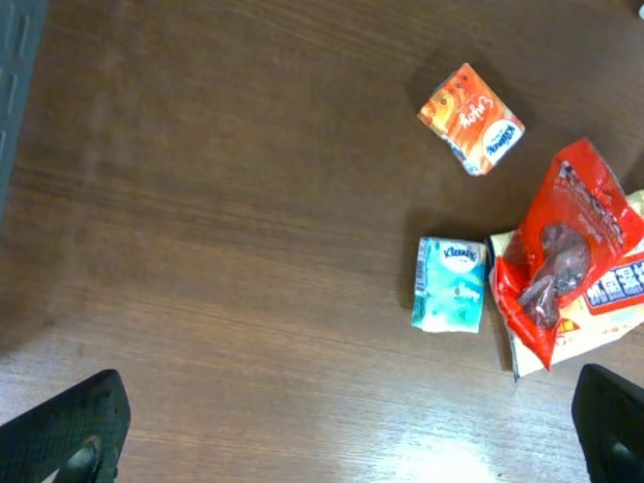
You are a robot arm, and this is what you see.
Input: Which side should I shove the orange packet at column 466, row 114 from, right or left, so it slides out of the frame across the closer side edge?
Options: right | left
Output: left
Input: With 12 o'clock as straight ahead, which is closer to the direction of the red bag at column 581, row 228 for a viewer in front of the camera looking back at it: 9 o'clock or 3 o'clock?
Options: 3 o'clock | 9 o'clock
Output: 9 o'clock
